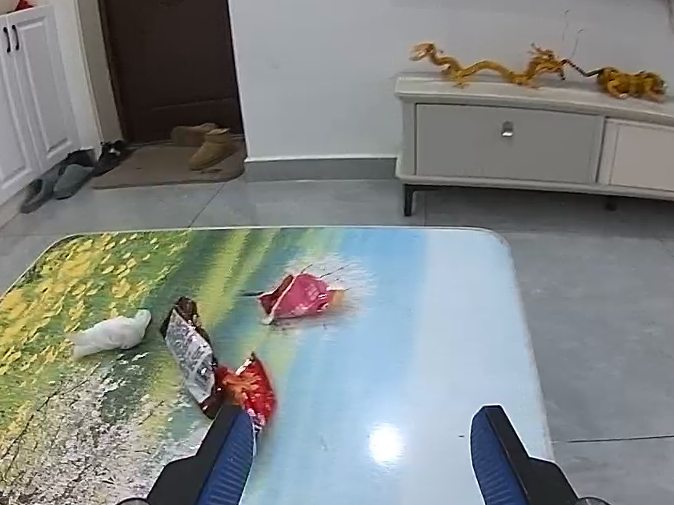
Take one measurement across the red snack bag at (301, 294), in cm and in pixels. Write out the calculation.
Physical size ~ 6.7 cm
Edge pixels: (259, 302), (335, 288)
Size in pixels = sqrt((335 - 259)**2 + (302 - 288)**2) = 77 px
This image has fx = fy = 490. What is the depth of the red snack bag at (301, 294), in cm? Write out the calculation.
Distance from the camera = focal length * physical size / size in pixels = 490 * 6.7 / 77 = 42.6 cm
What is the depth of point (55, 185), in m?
1.94
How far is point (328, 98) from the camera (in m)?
1.64
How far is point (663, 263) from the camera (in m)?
1.29
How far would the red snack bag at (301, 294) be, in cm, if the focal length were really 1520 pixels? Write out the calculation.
Distance from the camera = focal length * physical size / size in pixels = 1520 * 6.7 / 77 = 132.3 cm
